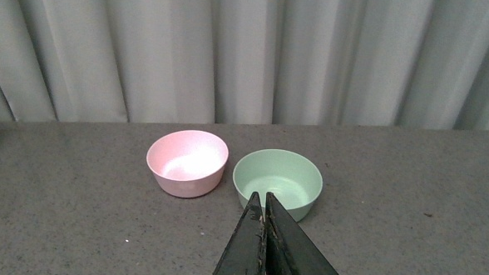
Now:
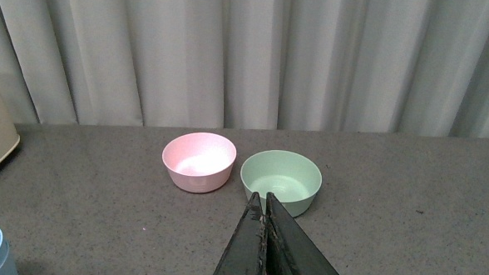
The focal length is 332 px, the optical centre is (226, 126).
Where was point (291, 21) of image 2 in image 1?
[286, 6]
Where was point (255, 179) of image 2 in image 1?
[250, 181]
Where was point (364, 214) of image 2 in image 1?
[368, 219]
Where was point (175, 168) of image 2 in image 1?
[161, 171]
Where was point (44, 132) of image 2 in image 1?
[19, 130]
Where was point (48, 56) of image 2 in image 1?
[19, 48]
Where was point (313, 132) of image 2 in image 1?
[310, 127]
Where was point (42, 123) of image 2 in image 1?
[18, 121]
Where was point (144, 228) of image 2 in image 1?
[127, 240]
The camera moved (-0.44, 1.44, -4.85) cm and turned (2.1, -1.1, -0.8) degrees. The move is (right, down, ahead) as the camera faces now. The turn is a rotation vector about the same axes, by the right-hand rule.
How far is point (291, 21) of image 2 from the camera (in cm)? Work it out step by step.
Same point in image 1: (286, 6)
Lens distortion: small
With the camera's turn undone = (286, 6) rotated by (-2.1, 1.1, 0.8) degrees = (293, 20)
Parallax in x = 293 - 291 = 2 px, too small to triangulate
Depth by eye ~ 61.5 cm
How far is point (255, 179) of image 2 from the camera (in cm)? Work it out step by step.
Same point in image 1: (250, 181)
Lens distortion: small
With the camera's turn undone = (250, 181) rotated by (-2.1, 1.1, 0.8) degrees = (256, 194)
Parallax in y = 194 - 179 = 15 px
Pixels from centre = 194 - 126 = 68 px
Depth = (focal length * move down - pixels from centre * move ahead) / parallax = (332 * 1.44 - 68 * (-4.85)) / 15 = (478.08 - (-329.8)) / 15 = 807.88 / 15 = 53.9 cm
